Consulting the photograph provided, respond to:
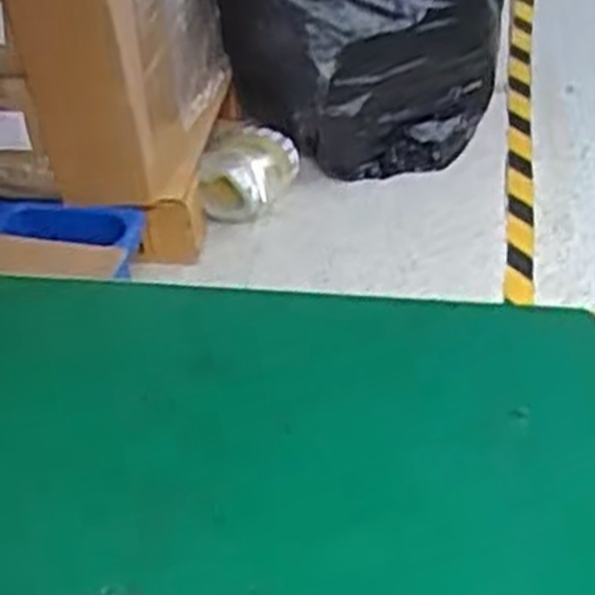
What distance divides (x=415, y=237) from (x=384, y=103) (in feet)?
0.795

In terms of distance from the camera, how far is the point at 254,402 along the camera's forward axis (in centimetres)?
70.0

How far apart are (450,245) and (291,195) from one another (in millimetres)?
303

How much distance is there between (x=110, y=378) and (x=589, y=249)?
1.111 metres

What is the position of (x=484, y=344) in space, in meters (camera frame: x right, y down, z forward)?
(0.134, 0.034, 0.732)

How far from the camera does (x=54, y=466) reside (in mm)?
681

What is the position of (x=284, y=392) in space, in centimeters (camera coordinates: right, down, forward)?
(-0.9, 6.5, 70.9)

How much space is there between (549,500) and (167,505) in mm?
242

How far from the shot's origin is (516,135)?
1.895 metres

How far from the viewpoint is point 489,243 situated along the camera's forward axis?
1707mm

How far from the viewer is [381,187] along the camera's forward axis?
1829mm

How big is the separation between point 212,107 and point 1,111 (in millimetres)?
349

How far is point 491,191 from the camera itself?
1.796 meters

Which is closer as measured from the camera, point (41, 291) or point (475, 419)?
point (475, 419)

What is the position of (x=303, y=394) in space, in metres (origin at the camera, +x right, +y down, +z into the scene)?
(0.004, 0.067, 0.705)

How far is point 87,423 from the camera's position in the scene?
0.708 metres

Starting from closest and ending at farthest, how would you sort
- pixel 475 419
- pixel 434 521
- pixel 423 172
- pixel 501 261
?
pixel 434 521 < pixel 475 419 < pixel 501 261 < pixel 423 172

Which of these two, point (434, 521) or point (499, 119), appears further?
point (499, 119)

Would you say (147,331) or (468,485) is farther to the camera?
(147,331)

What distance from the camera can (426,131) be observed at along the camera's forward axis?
184.6 centimetres

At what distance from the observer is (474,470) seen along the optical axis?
650 mm

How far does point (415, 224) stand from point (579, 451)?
44.10 inches

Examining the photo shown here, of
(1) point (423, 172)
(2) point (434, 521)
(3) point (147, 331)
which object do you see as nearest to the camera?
(2) point (434, 521)
